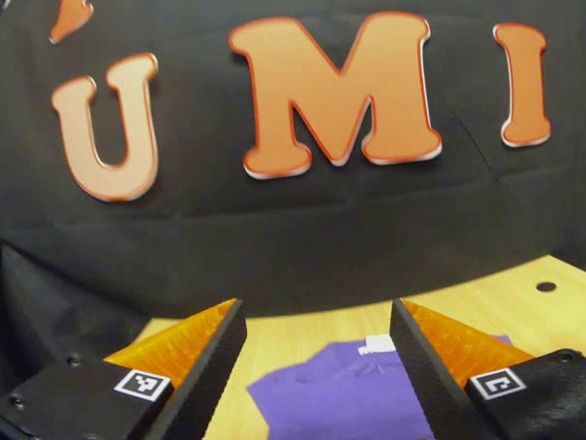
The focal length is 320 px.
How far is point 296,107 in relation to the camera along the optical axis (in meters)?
0.536

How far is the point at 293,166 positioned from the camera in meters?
0.577

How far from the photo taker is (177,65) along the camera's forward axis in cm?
52.6

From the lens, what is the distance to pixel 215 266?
0.683 metres

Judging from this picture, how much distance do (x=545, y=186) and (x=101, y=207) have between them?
108.7 cm

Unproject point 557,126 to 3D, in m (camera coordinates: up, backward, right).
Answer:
(0.231, -0.517, 0.644)

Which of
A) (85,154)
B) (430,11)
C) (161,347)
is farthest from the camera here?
(85,154)

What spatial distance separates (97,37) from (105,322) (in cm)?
88.1

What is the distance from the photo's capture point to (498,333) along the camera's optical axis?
0.506 m

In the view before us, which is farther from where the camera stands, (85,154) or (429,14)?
(85,154)

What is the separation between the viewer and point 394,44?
0.478m

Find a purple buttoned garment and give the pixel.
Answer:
[337, 434]

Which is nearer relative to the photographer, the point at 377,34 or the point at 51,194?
the point at 377,34

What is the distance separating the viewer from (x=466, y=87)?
50.6 centimetres

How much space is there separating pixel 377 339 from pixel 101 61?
3.089 feet

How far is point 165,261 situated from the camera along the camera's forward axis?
686 millimetres

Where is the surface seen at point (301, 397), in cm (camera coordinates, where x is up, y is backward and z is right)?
(-36.9, -47.7, 0.8)

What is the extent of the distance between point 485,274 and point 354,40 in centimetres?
71.5

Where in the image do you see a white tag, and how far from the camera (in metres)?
(376, 347), 0.589 metres
